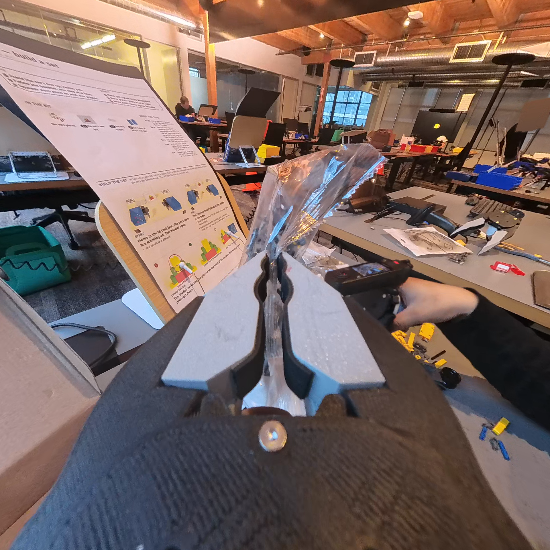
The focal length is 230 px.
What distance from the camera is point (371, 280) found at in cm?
31.6

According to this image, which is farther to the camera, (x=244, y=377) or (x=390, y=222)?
(x=390, y=222)

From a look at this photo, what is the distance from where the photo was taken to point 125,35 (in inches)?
181.35

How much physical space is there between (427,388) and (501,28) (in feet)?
27.84

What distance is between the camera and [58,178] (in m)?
1.14

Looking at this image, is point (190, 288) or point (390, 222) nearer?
point (190, 288)

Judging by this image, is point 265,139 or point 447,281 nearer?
point 447,281

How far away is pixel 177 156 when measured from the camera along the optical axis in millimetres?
450

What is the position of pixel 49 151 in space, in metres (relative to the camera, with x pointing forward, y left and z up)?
(1.182, 1.157, 0.633)

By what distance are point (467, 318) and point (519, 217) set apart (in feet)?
2.12

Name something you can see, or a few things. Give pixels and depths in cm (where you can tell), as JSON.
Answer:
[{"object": "instruction board", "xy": [134, 178], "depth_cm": 35.4}, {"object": "cardboard box", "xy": [35, 387], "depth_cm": 26.7}, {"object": "crumpled clear plastic bag", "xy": [312, 196]}]

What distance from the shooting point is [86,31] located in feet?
14.28

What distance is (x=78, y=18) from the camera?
4.13 meters

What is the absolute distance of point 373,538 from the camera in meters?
0.04

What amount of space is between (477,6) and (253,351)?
813.4cm

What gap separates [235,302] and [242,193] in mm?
3843

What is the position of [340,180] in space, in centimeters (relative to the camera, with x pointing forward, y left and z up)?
(13.4, -3.8, 5.5)

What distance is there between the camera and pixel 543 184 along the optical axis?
2.25 metres
